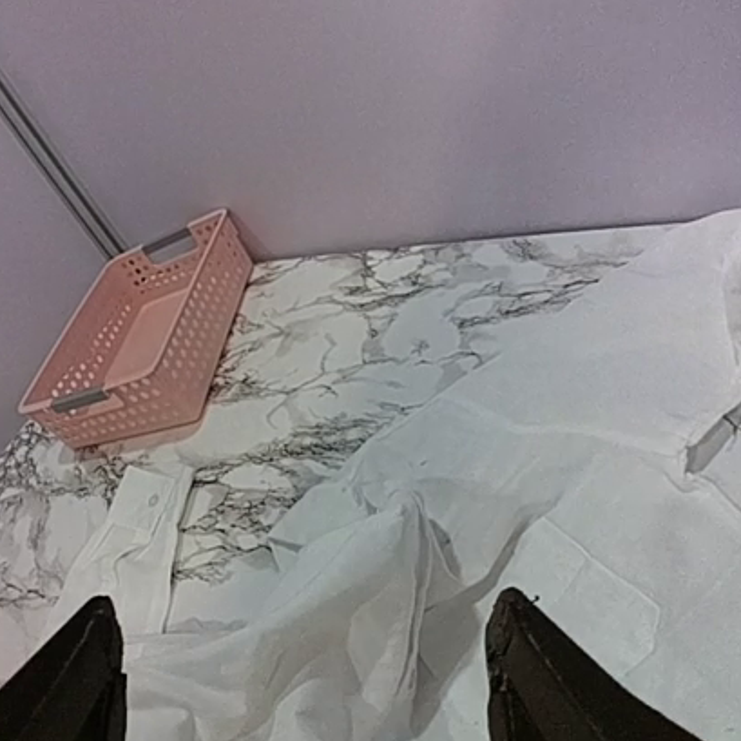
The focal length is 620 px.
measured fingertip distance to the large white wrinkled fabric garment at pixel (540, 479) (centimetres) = 29.5
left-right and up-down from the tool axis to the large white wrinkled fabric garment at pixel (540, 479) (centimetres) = 14.8 to the right; 15.0 down
